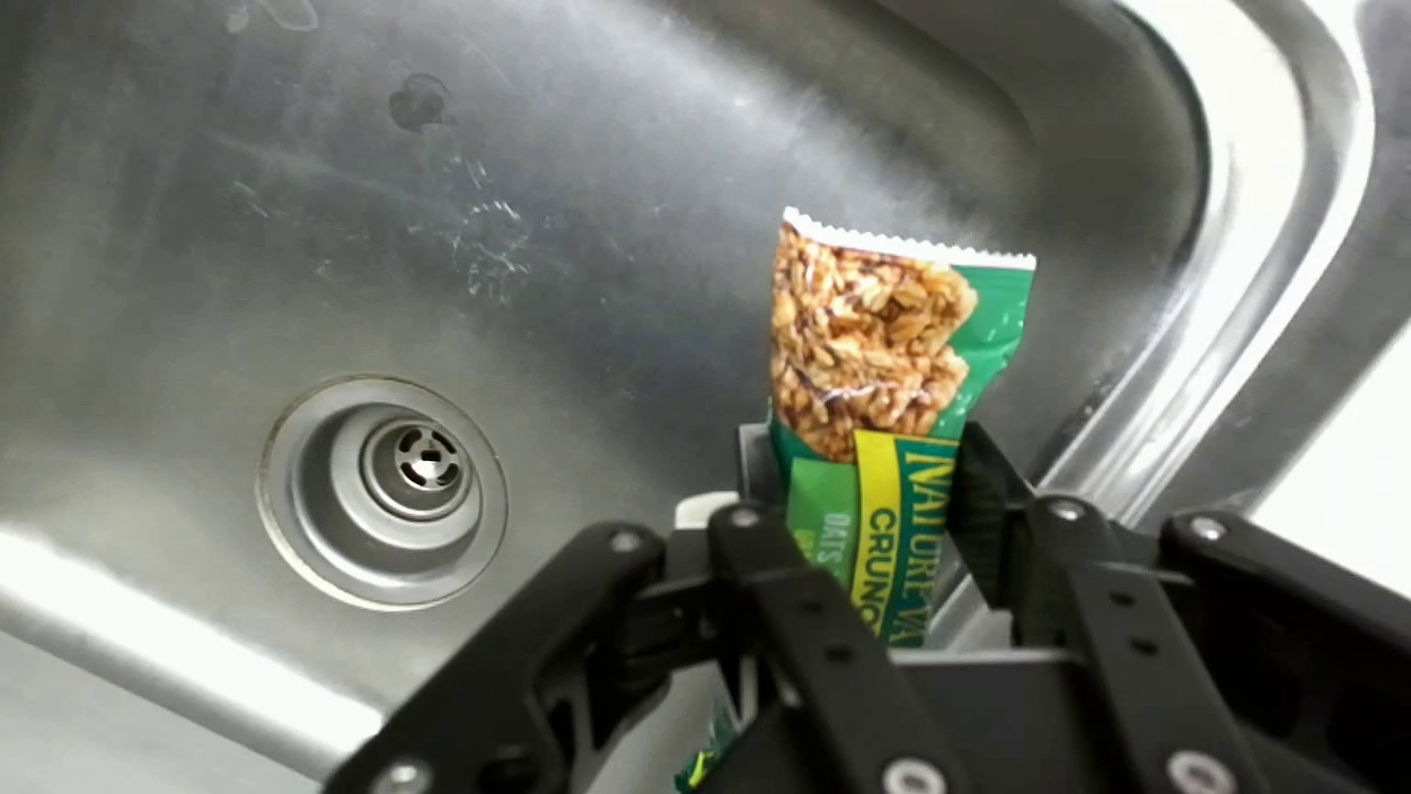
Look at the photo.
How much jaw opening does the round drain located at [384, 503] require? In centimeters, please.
roughly 11.5cm
